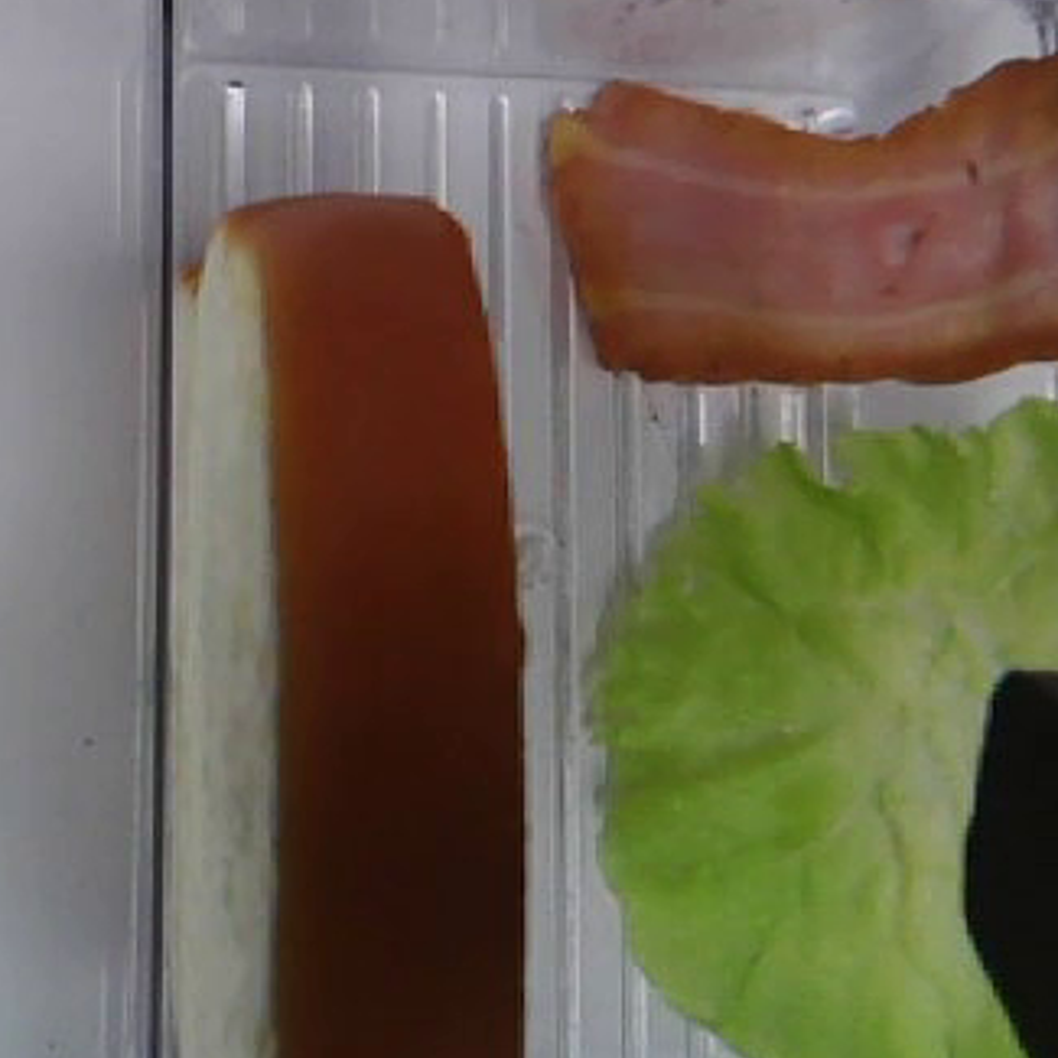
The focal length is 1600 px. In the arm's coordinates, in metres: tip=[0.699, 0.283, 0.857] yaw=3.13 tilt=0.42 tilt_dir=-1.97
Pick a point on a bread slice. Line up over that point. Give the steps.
Bread slice: at (349, 711)
Spot straight below the gripper: (324, 796)
Offset right in the image ≈ 0.001 m
Offset up in the image ≈ 0.007 m
Image right, in the arm's axes = (cos(yaw), sin(yaw)) = (cos(3.13), sin(3.13)) = (-1.000, 0.012)
Image up, in the arm's axes = (-sin(yaw), cos(yaw)) = (-0.012, -1.000)
Move = offset right × image right + offset up × image up = 0.001 × (-1.000, 0.012) + 0.007 × (-0.012, -1.000) = (-0.001, -0.007) m
New position = tip + move = (0.699, 0.283) + (-0.001, -0.007) = (0.698, 0.276) m
Length of the move = √((-0.001)² + (-0.007)²) = 0.007 m
Already lined up (within 0.02 m)? 0.007 < 0.02, so yes
